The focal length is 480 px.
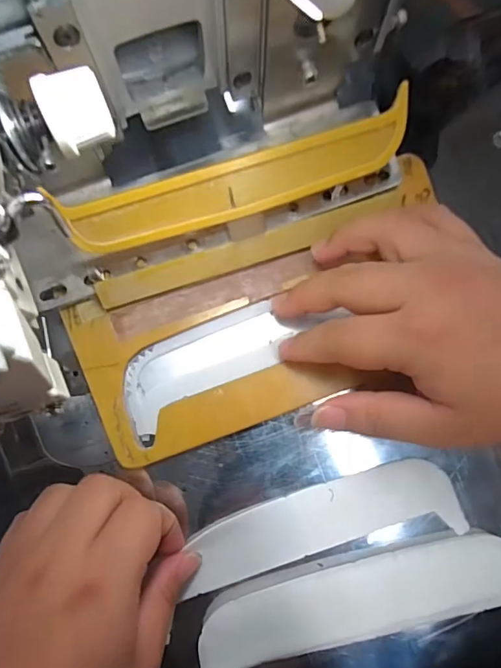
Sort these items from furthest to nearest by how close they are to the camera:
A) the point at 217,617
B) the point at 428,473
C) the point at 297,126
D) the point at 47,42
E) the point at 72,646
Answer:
the point at 297,126
the point at 428,473
the point at 217,617
the point at 47,42
the point at 72,646

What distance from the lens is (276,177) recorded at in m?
0.274

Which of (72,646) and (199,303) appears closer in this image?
(72,646)

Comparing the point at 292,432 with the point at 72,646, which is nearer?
the point at 72,646

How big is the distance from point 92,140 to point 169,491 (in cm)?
20.7

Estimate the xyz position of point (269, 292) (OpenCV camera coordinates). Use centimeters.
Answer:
(1.2, -2.0, 29.0)

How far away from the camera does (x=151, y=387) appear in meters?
0.279

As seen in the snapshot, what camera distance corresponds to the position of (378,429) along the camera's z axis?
229 millimetres

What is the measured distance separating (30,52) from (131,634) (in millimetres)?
235

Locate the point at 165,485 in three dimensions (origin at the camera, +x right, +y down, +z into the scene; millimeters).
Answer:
(-55, 100, 297)

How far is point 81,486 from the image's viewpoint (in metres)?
0.231

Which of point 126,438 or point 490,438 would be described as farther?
point 126,438

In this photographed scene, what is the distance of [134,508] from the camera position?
22.7cm

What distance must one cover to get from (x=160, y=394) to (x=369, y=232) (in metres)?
0.143

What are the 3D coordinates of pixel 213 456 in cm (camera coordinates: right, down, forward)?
(-2.1, 7.4, 27.2)

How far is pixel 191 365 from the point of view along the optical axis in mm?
284

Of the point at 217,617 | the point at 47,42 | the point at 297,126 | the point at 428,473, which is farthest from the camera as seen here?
the point at 297,126

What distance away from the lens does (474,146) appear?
32.6cm

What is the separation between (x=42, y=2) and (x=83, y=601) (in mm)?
222

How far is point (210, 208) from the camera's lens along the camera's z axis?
26.8cm

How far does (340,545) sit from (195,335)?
0.151m

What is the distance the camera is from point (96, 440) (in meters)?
0.274

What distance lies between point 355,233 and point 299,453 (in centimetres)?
12.4
